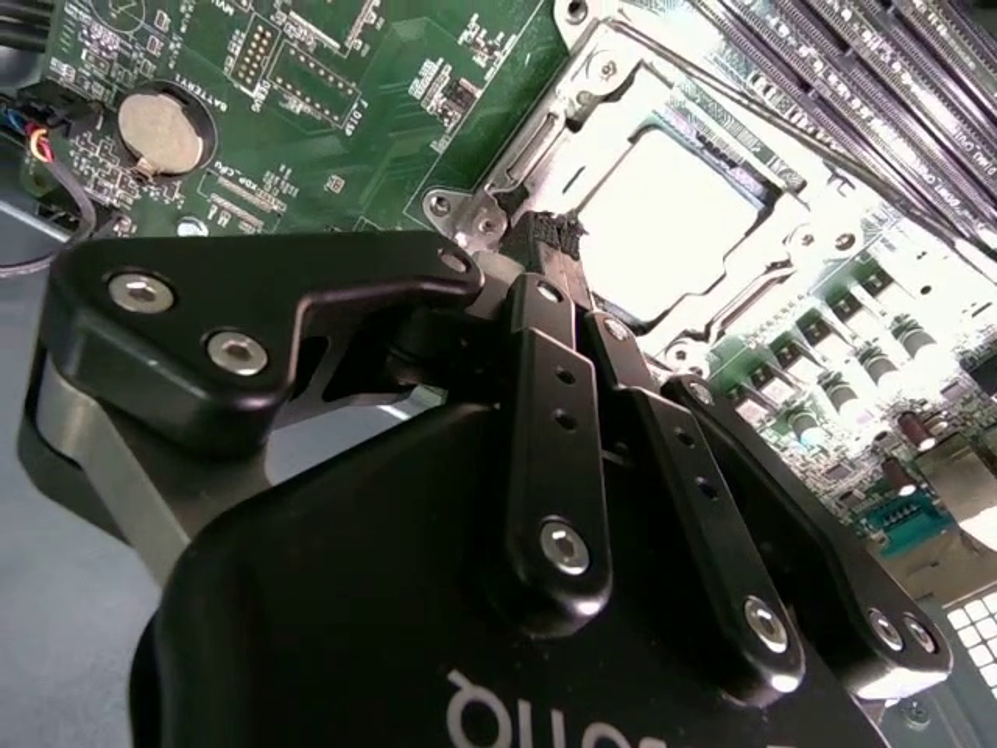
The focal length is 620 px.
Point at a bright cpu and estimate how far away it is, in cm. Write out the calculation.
Pixel: (662, 211)
Edge pixels: (608, 298), (709, 167)
Apparent size = √((709 - 608)² + (298 - 167)²) = 165 px
Physical size ≈ 4.2 cm
Distance from the camera = focal length × physical size / apparent size = 620 × 4.2 / 165 = 15.8 cm
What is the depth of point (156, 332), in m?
0.070
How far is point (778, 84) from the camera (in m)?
0.142
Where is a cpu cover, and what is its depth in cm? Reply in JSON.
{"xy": [662, 117], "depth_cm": 14.3}
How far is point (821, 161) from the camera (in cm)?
15.3
